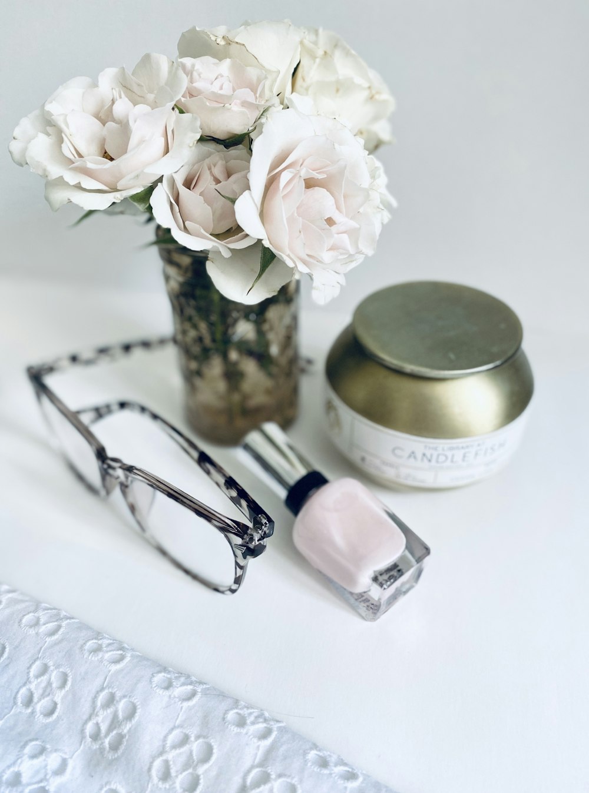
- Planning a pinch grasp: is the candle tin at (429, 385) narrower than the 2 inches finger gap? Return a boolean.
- False
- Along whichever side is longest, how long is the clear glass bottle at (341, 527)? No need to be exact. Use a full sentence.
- Physically, the clear glass bottle at (341, 527) is about 4 inches in length.
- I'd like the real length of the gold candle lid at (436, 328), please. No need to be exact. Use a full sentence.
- A ruler laid along the gold candle lid at (436, 328) would read about 3 inches.
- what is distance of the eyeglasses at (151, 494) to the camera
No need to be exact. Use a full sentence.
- In this image, the depth of the eyeglasses at (151, 494) is roughly 19 inches.
